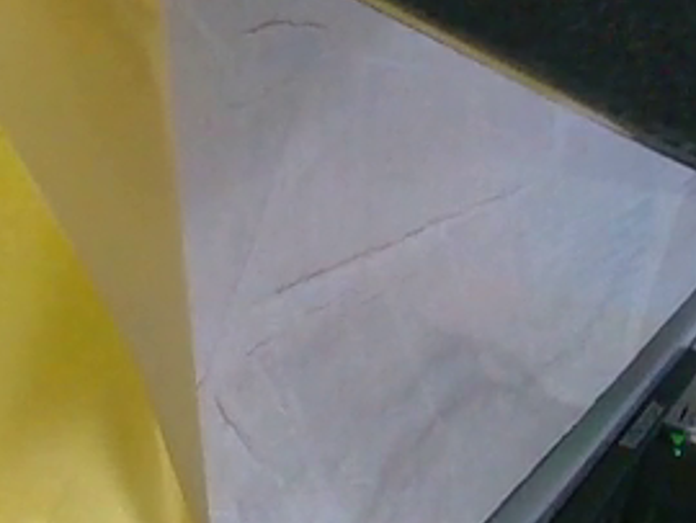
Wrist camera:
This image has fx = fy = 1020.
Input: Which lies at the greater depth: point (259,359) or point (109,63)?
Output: point (259,359)
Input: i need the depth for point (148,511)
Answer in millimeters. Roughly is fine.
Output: 117
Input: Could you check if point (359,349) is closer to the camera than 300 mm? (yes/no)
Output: yes
